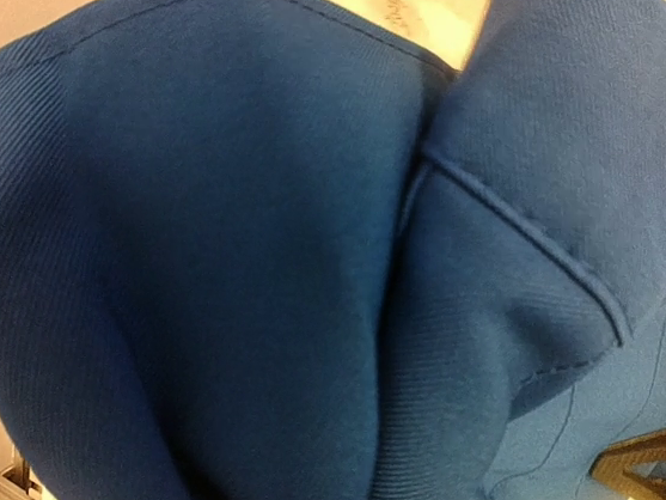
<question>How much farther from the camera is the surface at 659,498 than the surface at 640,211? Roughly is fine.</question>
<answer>Roughly 6 cm.</answer>
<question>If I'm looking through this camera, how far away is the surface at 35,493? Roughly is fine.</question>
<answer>Roughly 21 cm.</answer>
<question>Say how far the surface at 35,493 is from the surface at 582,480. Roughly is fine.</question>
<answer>Roughly 36 cm.</answer>
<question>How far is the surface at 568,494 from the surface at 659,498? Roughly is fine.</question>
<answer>Roughly 5 cm.</answer>
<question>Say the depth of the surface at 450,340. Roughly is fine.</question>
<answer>Roughly 7 cm.</answer>
